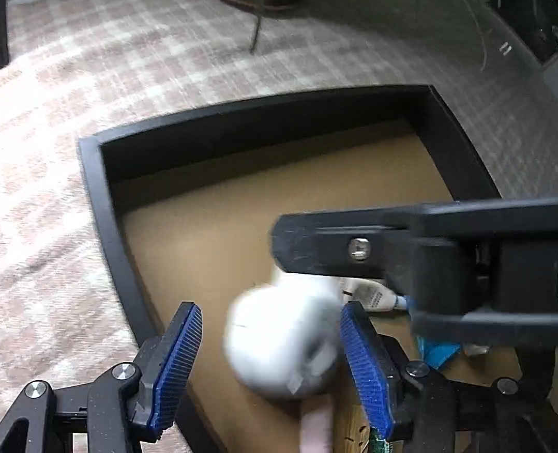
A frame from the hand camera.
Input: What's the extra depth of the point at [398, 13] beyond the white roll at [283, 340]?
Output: It's 12.4 inches farther away.
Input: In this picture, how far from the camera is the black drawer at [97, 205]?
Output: That's 6.2 inches.
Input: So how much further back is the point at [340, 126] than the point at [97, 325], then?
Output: Depth difference is 4.0 inches.
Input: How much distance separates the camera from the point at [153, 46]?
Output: Roughly 10.4 inches.
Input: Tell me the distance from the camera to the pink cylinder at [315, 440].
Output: About 6.8 inches.
